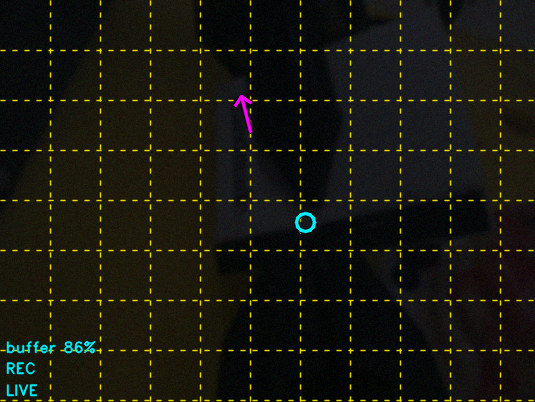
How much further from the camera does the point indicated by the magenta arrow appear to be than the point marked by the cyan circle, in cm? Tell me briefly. Depth difference is 3 centimetres.
